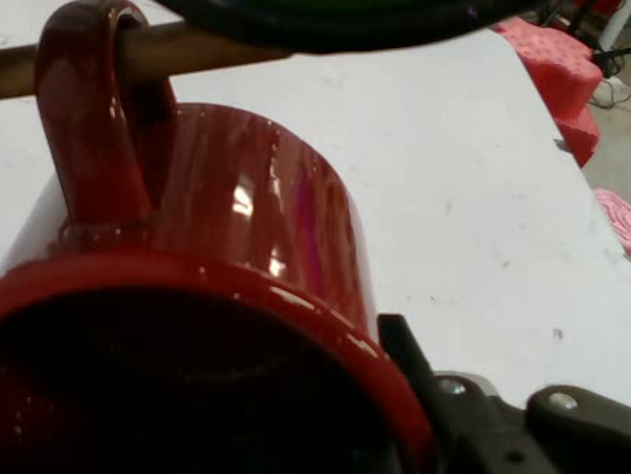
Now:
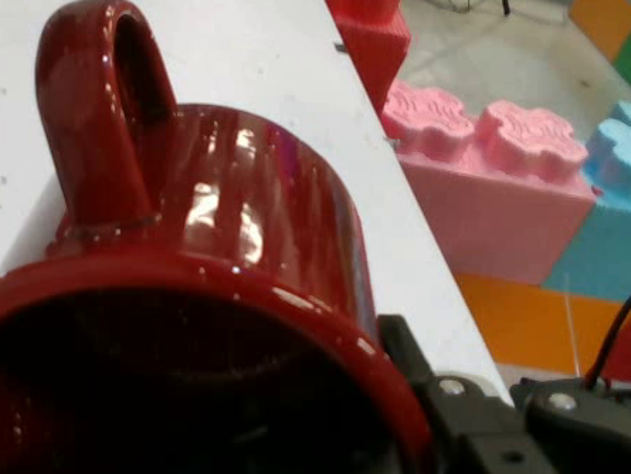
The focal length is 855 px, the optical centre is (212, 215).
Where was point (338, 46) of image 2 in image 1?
[559, 143]
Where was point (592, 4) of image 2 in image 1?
out of view
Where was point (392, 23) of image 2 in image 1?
[580, 118]
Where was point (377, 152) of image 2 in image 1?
[617, 269]
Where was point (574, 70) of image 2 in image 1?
out of view
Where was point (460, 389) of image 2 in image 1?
on the gripper
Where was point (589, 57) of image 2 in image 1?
out of view
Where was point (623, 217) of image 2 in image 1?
out of view
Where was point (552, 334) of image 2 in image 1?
out of view
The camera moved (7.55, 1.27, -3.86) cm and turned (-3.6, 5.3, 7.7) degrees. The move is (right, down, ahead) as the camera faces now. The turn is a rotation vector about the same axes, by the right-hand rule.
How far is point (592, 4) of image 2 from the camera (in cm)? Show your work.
Same point in image 1: out of view, so can't triangulate
Estimated depth ≈ 253.7 cm
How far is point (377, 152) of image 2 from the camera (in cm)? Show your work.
Same point in image 1: (617, 269)
Lens distortion: small
Corrected for the turn = (617, 269) rotated by (3.6, -5.3, -7.7) degrees = (524, 167)
Disparity in x = 524 - 377 = 147 px
Pixels from centre = 524 - 212 = 312 px
Depth = (focal length * move right - pixels from centre * move ahead) / disparity = (855 * 7.55 - 312 * (-3.86)) / 147 = (6455.25 - (-1204.32)) / 147 = 7659.57 / 147 = 52.1 cm
